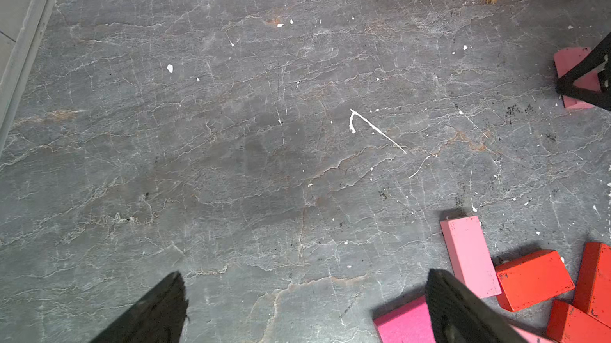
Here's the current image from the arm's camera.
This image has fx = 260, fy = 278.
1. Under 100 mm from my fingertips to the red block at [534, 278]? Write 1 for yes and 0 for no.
0
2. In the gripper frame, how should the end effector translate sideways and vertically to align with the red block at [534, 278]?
right by 186 mm, down by 103 mm
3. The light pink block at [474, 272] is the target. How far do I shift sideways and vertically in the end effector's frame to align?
right by 136 mm, down by 98 mm
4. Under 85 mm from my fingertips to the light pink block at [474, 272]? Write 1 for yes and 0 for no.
0
